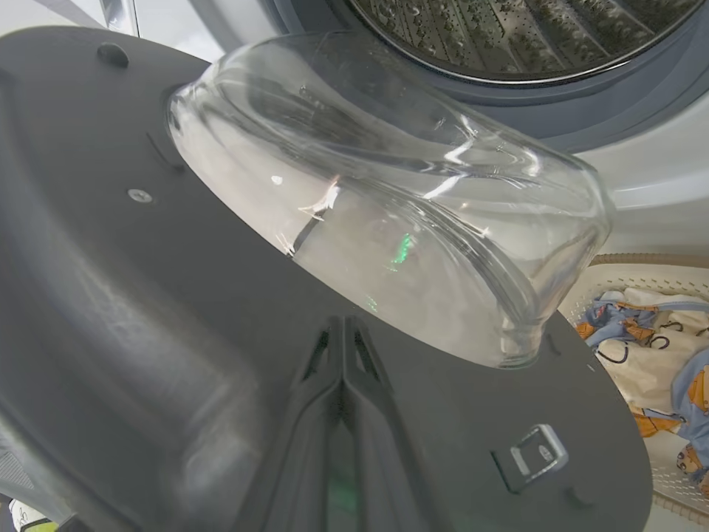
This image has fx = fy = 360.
Question: Tell me how far it is between point (696, 357) and point (574, 100). In mm, please.
Answer: roughly 306 mm

Question: Under 750 mm from the camera, point (696, 357)? Write 1 for yes and 0 for no.
Answer: 1

Question: Depth ordering question: point (583, 131) in front of point (681, 302) relative to the camera? Write 1 for yes and 0 for no.
Answer: 1

Question: Point (639, 239) — depth (mm)?
Answer: roughly 401 mm

